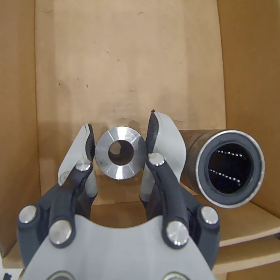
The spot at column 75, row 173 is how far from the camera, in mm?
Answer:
85 mm
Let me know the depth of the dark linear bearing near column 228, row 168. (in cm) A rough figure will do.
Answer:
13 cm
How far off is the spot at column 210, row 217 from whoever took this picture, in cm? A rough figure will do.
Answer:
7 cm
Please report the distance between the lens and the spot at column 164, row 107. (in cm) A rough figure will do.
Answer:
17 cm
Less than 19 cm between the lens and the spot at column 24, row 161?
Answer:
yes
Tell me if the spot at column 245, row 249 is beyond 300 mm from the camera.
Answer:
no
